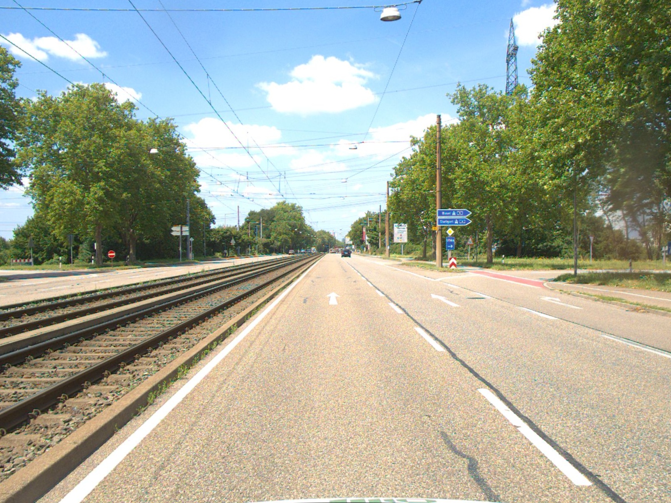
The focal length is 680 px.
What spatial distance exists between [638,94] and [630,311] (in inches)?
399

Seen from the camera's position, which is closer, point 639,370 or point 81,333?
point 639,370

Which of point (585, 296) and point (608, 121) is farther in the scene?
point (608, 121)

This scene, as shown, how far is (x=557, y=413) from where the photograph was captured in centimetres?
644

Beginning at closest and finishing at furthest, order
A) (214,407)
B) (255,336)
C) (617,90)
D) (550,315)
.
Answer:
1. (214,407)
2. (255,336)
3. (550,315)
4. (617,90)

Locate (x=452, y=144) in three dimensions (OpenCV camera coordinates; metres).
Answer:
(9.38, -8.20, 54.13)

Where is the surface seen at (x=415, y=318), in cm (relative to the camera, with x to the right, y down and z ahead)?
(179, 143, 1515)

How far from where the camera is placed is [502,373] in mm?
8493

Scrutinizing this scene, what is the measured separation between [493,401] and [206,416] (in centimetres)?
284

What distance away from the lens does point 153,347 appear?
10574mm

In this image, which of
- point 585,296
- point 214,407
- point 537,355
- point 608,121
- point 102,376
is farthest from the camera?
point 608,121

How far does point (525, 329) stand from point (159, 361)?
24.0ft

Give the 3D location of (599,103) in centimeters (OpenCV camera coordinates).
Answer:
(1014, -543, 2582)

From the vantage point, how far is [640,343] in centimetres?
1142

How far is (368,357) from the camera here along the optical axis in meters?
9.50

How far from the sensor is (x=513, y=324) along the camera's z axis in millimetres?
14081

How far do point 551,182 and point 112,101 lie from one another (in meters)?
50.1

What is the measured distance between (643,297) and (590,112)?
879cm

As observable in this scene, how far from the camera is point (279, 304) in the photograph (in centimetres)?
1814

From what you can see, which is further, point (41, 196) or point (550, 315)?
point (41, 196)

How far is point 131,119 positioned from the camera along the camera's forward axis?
227 feet

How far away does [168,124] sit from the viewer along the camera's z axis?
78.0 m

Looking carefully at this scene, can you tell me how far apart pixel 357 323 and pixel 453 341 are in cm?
292
